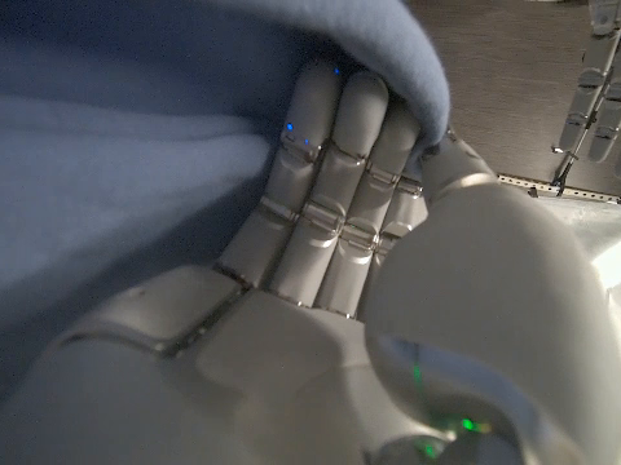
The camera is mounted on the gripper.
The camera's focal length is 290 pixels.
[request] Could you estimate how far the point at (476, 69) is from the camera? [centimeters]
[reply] Approximately 143.0 centimeters.
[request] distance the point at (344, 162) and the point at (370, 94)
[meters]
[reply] roughly 0.022 meters
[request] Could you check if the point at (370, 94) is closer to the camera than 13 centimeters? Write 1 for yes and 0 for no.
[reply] 1
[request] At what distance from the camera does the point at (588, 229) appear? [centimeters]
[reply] Close to 61.5 centimeters.
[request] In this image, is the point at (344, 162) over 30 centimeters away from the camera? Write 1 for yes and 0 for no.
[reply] 0
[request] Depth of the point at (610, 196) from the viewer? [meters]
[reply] I'd say 1.414 meters.
